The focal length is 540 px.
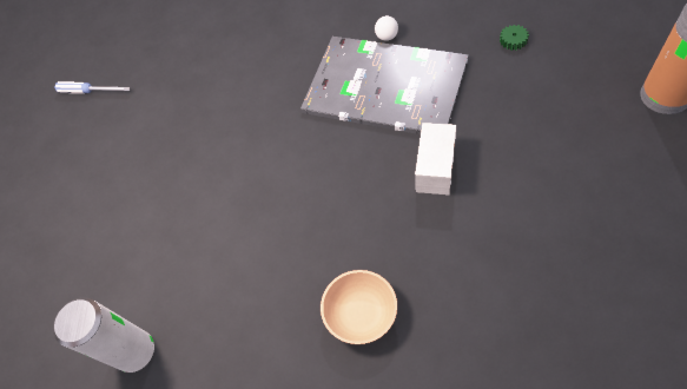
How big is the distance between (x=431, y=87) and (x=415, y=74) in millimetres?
35

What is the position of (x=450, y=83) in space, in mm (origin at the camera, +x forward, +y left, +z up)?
(793, -154, 160)

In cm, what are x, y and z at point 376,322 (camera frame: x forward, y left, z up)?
(63.7, -3.9, -15.2)

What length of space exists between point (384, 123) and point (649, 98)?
34.9cm

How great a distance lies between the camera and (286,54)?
87.9cm

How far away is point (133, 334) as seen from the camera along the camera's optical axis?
0.611 metres

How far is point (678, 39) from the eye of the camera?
0.647 m

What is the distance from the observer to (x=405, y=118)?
0.772 meters

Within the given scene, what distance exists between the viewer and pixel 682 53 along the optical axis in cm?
65.0

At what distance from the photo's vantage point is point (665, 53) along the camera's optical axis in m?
0.677

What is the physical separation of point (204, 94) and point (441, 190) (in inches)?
16.13

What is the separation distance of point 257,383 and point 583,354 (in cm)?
37.0

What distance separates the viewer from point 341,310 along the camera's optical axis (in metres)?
0.649

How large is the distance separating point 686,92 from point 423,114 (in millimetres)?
325

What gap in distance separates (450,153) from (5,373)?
0.633 m

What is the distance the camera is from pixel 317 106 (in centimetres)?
80.5

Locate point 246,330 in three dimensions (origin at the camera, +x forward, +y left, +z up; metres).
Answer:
(0.657, 0.119, -0.168)

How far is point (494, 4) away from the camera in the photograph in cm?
87.2
